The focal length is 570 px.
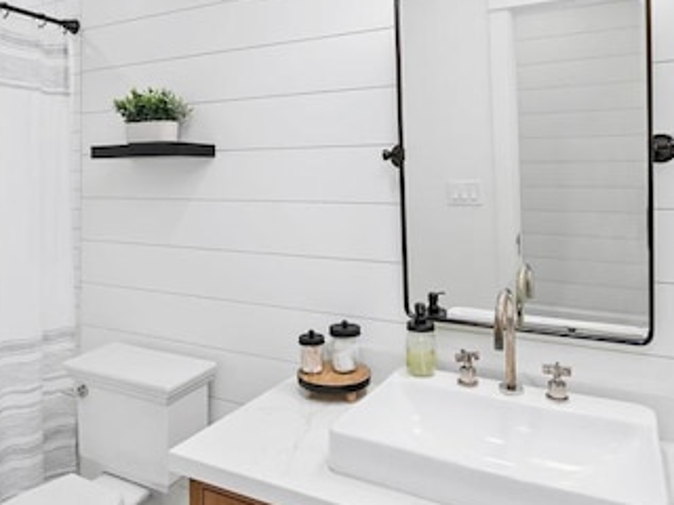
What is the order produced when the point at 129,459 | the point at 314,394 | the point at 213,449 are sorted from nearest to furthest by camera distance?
the point at 213,449 < the point at 314,394 < the point at 129,459

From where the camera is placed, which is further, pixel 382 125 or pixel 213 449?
pixel 382 125

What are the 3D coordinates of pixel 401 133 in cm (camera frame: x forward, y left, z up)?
(156, -17, 33)

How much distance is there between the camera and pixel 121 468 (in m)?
1.90

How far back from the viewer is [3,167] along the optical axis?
6.42ft

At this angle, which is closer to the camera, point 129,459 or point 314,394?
point 314,394

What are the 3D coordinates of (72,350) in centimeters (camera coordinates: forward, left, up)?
(226, 105, -38)

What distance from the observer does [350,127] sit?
165 centimetres

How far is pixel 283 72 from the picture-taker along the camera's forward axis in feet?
5.67

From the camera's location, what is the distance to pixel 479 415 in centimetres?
141

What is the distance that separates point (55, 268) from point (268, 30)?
1.24m

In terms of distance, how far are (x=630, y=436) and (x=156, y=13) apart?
1.87 m

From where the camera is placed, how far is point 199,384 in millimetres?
1884

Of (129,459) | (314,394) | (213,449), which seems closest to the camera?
(213,449)

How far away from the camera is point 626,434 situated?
128cm

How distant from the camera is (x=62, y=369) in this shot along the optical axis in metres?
2.20

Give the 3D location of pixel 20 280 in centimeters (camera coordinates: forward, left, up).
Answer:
(205, 116, -10)

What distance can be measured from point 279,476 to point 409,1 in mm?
1209

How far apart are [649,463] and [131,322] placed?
1.67 meters

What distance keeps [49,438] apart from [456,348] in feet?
5.25

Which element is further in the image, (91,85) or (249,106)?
(91,85)

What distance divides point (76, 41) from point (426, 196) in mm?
1551

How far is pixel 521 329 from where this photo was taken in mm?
1485
